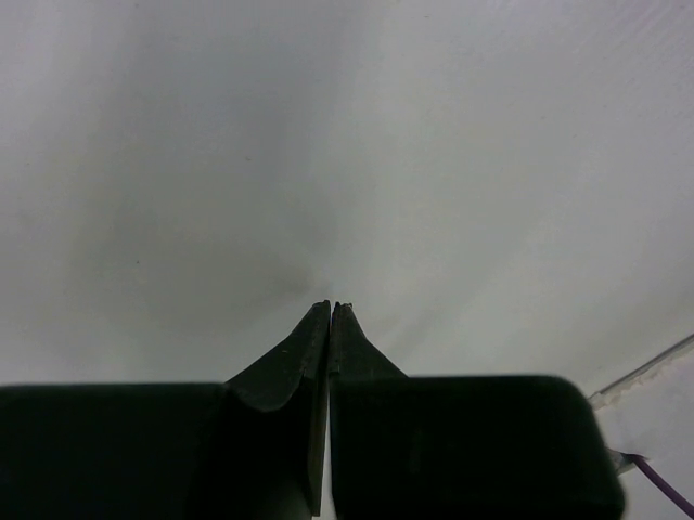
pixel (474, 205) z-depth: 15.1 cm.
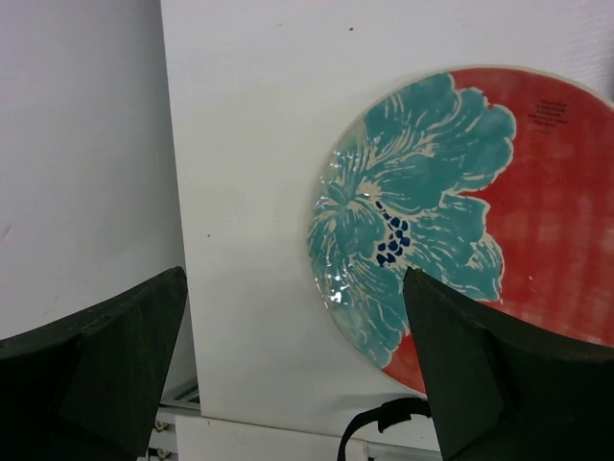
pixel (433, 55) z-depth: 25.9 cm.
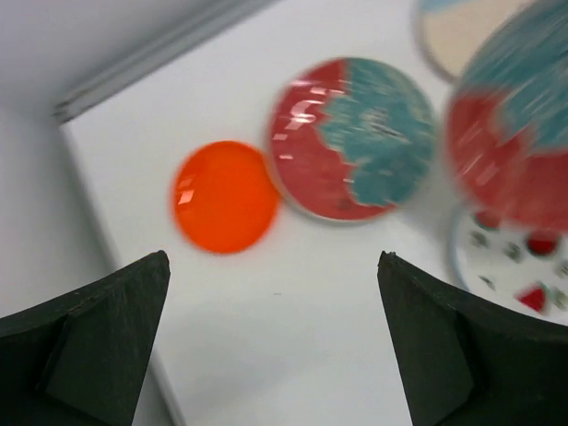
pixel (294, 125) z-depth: 48.2 cm.
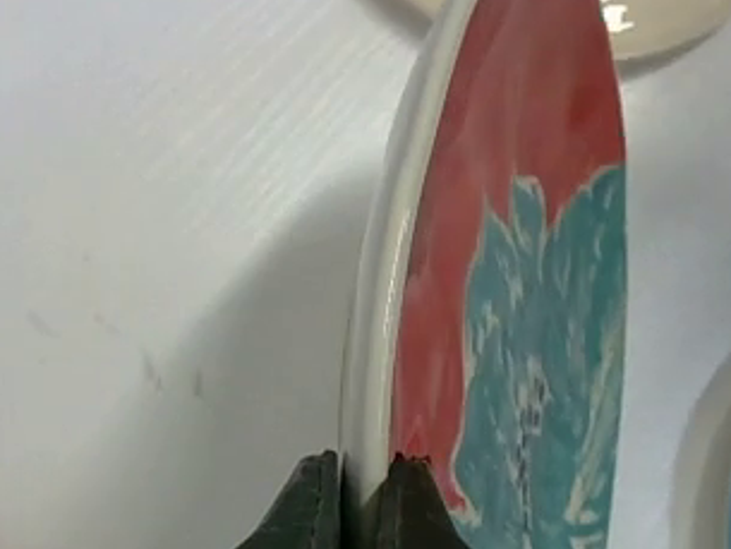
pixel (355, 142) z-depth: 34.7 cm.
